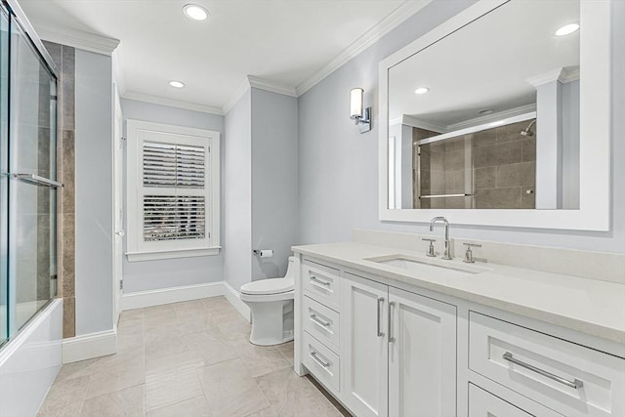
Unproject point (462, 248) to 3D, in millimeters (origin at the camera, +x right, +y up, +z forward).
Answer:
(817, -218, 1611)

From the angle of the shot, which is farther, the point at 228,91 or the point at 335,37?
the point at 228,91

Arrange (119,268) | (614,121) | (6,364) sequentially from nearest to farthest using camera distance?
(614,121) → (6,364) → (119,268)

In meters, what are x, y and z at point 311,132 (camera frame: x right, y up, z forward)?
(-0.01, 0.77, 3.01)

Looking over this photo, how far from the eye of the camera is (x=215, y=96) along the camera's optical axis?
348 cm

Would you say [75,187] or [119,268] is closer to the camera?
[75,187]

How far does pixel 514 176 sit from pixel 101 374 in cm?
286

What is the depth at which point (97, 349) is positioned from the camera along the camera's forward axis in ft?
7.54

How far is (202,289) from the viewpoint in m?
3.74

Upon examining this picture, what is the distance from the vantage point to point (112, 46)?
2.36 m

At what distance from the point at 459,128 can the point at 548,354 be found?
1267 mm

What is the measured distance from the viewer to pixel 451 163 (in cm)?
176

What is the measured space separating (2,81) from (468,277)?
242 centimetres

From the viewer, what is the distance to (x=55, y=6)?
1957mm

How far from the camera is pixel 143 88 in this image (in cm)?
327

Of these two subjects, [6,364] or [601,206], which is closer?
[601,206]

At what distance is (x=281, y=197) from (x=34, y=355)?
2.15 meters

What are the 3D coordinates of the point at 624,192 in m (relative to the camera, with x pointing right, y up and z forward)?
(1.15, 0.06, 1.09)

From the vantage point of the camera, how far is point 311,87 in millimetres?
3004

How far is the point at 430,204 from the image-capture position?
6.07ft

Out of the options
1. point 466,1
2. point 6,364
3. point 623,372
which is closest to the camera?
point 623,372

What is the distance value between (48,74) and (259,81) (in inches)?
64.8

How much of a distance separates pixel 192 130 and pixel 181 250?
150 centimetres
